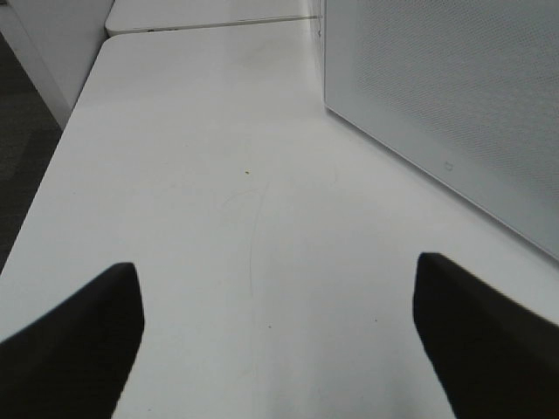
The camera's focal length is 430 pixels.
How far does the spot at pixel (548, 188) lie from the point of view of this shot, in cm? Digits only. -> 30.0
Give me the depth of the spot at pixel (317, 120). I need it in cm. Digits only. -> 55.1
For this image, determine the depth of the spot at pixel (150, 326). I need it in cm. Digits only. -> 39.1
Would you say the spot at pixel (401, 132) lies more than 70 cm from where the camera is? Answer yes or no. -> no
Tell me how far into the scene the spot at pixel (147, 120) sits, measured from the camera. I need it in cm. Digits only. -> 58.2
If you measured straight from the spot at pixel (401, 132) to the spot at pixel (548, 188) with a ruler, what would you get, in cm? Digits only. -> 15.1
